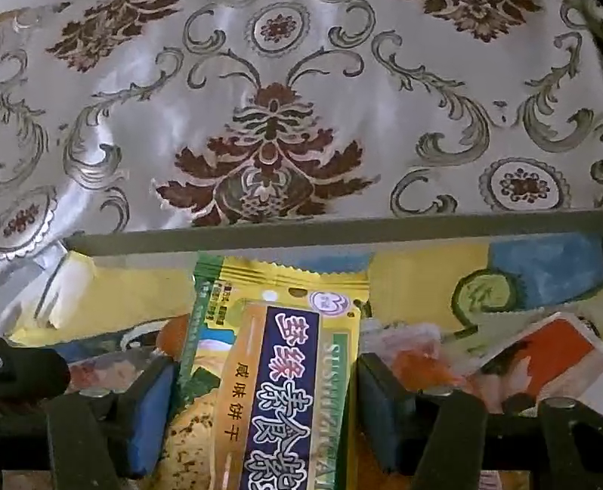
Depth to point [78, 89], please. (Unit: inches) Roughly is fine. Number only.

20

I'd like to know which is nearer the camera: point [314, 53] or point [431, 200].

point [431, 200]

How far into the scene is point [72, 470], counting from the camera, in inches? Roughly is fine. Number only.

3

depth from camera for point [93, 266]
(Unit: inches) Roughly is fine. Number only.

14

Which one's nearer, point [146, 221] or point [135, 52]?

point [146, 221]

